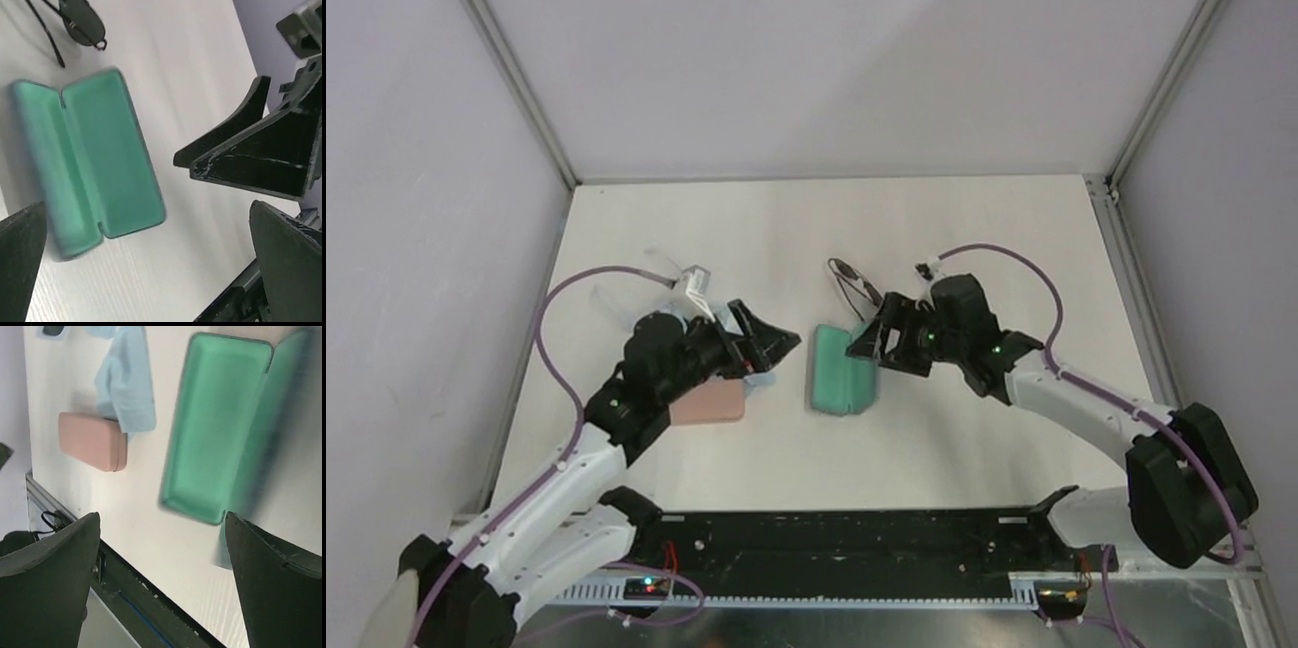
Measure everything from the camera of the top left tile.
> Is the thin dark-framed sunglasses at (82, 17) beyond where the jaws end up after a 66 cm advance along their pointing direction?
no
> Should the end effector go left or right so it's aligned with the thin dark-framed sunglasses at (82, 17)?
left
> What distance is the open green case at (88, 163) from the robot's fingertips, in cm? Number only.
18.2
